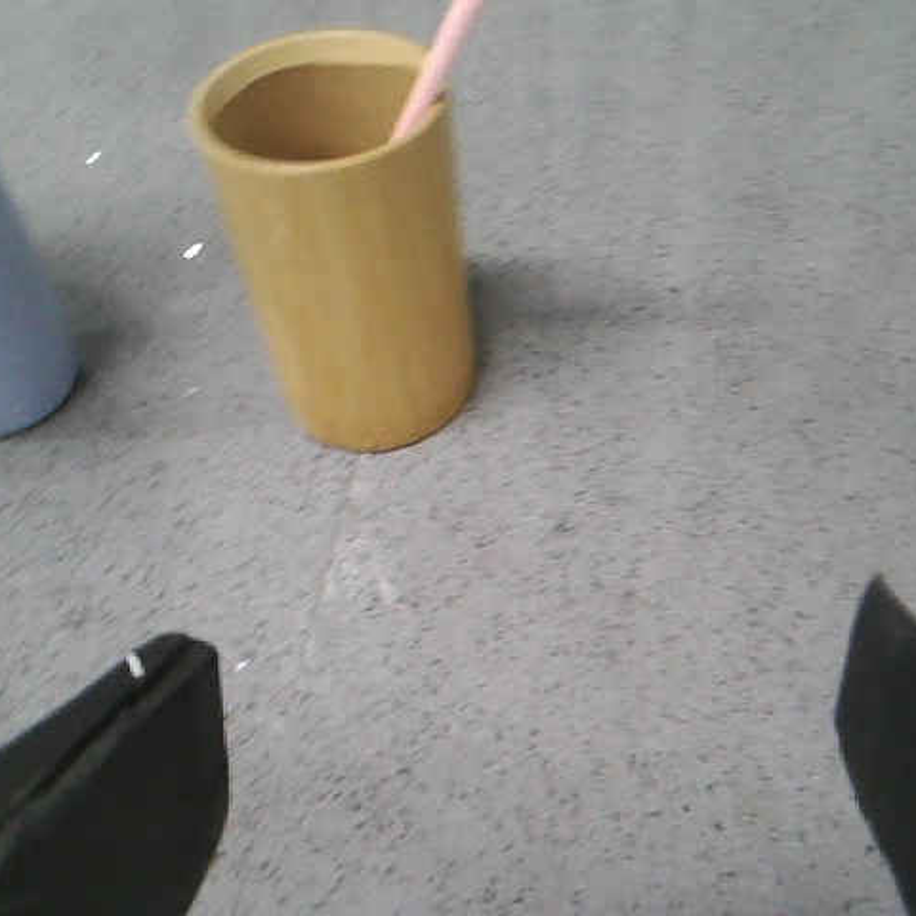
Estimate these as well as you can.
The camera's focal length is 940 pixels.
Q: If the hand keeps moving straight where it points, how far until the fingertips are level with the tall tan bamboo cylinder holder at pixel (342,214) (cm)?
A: 19.2 cm.
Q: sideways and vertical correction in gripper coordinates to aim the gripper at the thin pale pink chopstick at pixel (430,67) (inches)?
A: In the gripper's frame, pointing the fingers straight at the thin pale pink chopstick at pixel (430,67) calls for a shift of 1.1 in to the left and 2.9 in up.
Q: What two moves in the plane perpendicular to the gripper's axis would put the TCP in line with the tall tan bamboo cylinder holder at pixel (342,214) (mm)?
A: It's 54 mm to the left and 34 mm up.
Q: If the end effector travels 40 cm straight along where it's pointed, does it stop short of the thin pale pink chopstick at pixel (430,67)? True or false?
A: false
